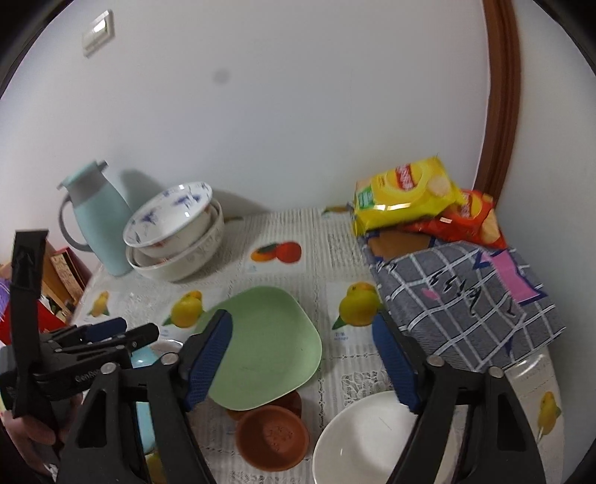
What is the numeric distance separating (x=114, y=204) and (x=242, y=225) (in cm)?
27.6

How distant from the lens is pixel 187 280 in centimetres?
35.2

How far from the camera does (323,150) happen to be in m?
0.394

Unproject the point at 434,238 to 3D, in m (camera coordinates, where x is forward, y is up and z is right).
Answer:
(0.347, 0.026, 0.225)

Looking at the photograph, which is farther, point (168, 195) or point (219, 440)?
point (168, 195)

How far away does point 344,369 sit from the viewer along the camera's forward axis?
0.758ft

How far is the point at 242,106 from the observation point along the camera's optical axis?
328mm

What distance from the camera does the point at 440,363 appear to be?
0.071m

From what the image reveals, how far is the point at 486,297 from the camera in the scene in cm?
22.8

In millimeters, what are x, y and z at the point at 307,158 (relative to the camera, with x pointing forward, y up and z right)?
(404, 178, 10)

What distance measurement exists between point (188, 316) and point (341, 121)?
0.408 m

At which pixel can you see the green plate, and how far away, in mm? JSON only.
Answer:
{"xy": [268, 342], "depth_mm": 265}

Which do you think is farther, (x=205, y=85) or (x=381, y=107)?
(x=381, y=107)

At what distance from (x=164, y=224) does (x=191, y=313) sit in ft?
0.694

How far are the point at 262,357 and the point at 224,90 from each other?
0.416 metres

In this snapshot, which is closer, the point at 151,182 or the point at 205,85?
the point at 205,85

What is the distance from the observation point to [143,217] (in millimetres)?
365

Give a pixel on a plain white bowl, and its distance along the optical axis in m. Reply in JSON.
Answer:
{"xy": [365, 442], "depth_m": 0.168}

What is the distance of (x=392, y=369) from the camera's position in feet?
0.286
